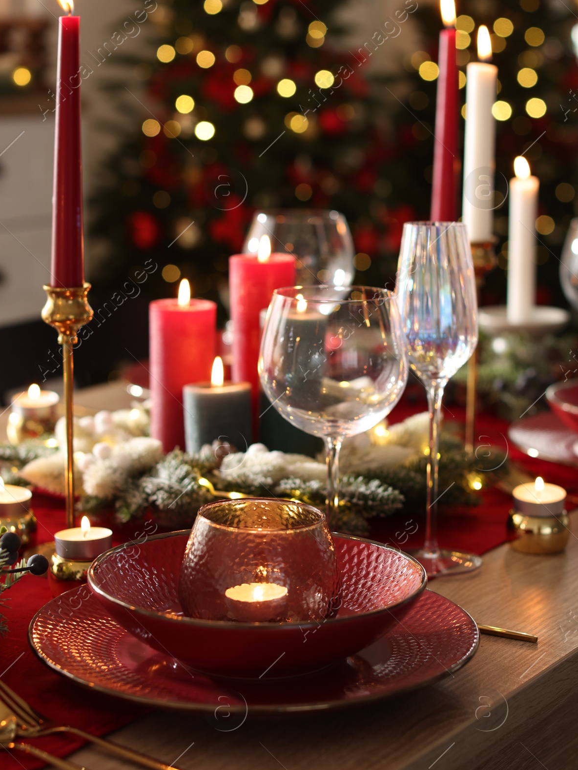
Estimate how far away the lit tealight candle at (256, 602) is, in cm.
62.2
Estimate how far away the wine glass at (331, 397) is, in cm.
75.8
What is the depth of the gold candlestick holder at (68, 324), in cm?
81.7
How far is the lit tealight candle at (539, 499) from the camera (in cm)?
92.3
